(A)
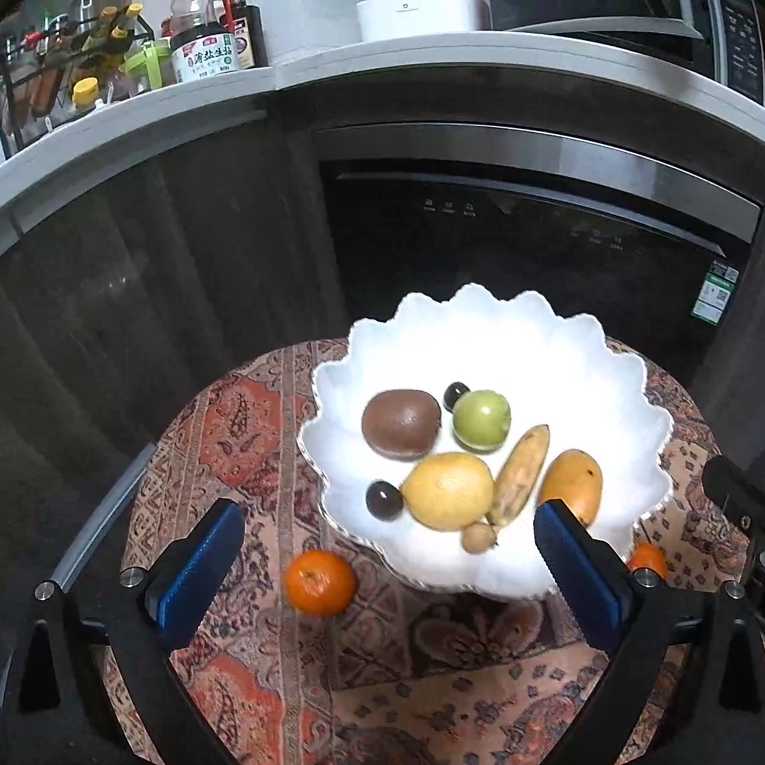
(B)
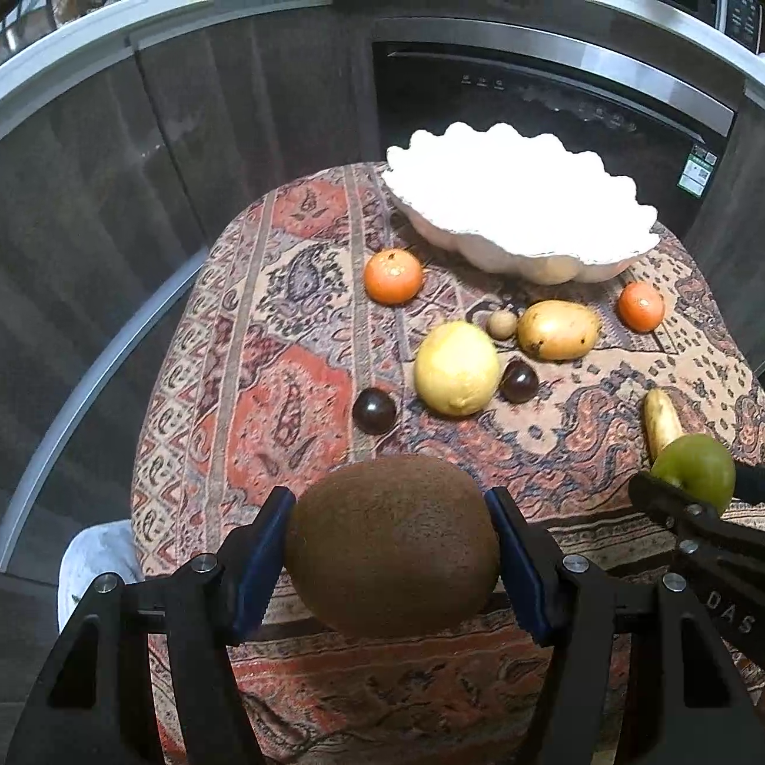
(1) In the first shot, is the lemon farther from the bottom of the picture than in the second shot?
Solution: No
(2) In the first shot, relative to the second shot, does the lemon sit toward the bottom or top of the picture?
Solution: Bottom
